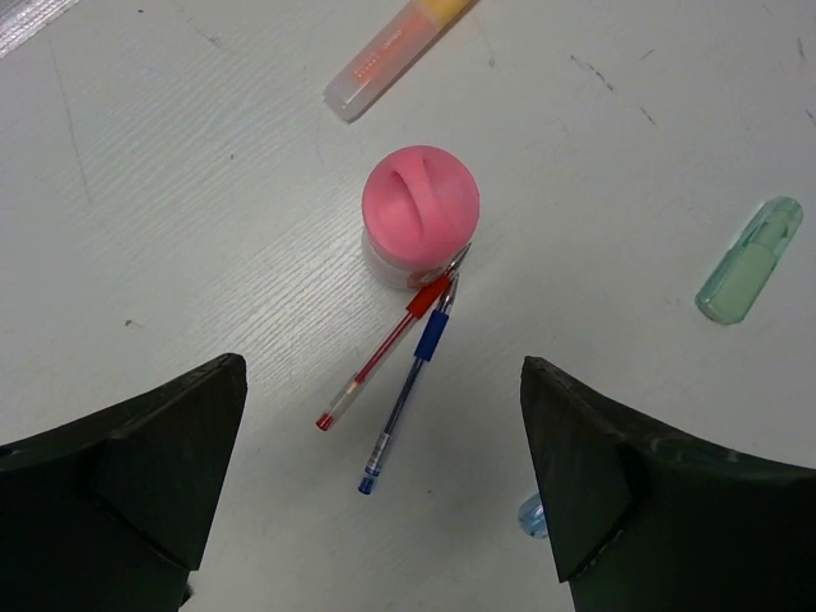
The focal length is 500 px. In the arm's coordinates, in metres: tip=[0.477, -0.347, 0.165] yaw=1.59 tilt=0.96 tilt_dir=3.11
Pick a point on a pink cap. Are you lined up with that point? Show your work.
Pink cap: at (421, 194)
Where the gripper would land, going straight down: (375, 357)
Offset right in the image: about 0.013 m
Offset up in the image: about 0.057 m
Image right, in the arm's axes = (cos(yaw), sin(yaw)) = (cos(1.59), sin(1.59)) = (-0.019, 1.000)
Image up, in the arm's axes = (-sin(yaw), cos(yaw)) = (-1.000, -0.019)
Move = offset right * image right + offset up * image up = 0.013 * (-0.019, 1.000) + 0.057 * (-1.000, -0.019) = (-0.057, 0.012) m
Target = tip + move = (0.477, -0.347) + (-0.057, 0.012) = (0.420, -0.335) m
Length of the move = sqrt((-0.057)^2 + 0.012^2) = 0.058 m
Lined up (within 0.02 m)? 0.058 >= 0.02, so no
